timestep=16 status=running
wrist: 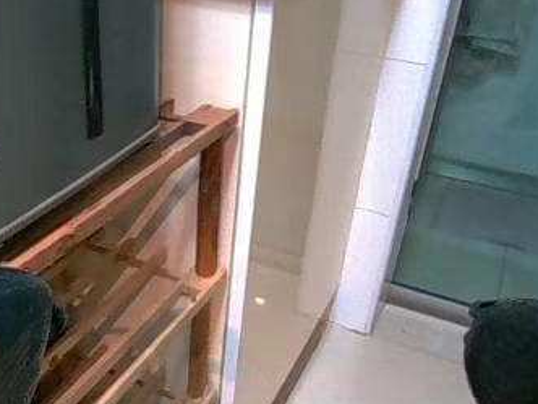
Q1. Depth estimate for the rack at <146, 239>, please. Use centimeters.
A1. 63.2

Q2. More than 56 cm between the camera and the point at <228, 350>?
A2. yes

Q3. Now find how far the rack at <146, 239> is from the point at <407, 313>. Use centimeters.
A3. 83.7

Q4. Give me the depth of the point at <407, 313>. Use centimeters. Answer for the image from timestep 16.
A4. 134.4

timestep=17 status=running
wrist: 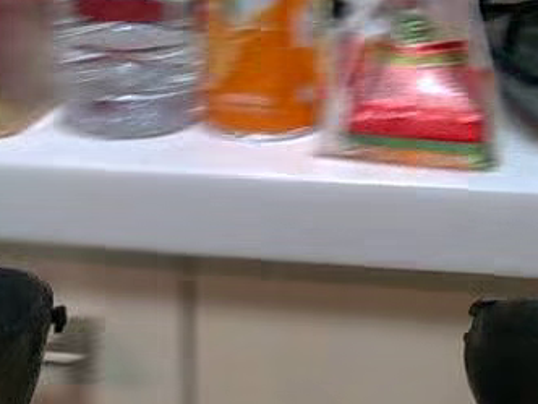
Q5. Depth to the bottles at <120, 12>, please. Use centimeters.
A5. 26.3

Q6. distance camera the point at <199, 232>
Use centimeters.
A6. 25.1

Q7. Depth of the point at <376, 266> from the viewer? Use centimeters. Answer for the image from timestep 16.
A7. 120.5

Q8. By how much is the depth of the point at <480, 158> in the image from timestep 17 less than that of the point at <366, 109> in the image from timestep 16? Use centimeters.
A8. 78.0

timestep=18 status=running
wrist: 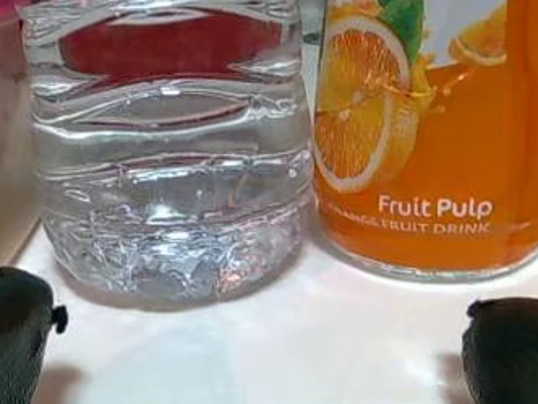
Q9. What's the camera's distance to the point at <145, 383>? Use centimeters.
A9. 11.9

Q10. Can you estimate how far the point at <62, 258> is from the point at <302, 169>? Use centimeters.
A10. 5.9

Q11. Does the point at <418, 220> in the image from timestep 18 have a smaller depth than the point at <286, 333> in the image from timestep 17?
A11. yes

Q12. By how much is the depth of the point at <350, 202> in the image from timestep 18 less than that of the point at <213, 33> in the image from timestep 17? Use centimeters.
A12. 11.5

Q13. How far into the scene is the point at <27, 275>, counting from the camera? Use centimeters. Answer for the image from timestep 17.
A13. 9.5

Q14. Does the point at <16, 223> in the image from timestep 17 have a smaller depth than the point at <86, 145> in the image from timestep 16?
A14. yes

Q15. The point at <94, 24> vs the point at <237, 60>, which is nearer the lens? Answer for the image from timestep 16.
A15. point at <94, 24>

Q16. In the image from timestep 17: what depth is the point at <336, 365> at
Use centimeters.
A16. 28.1

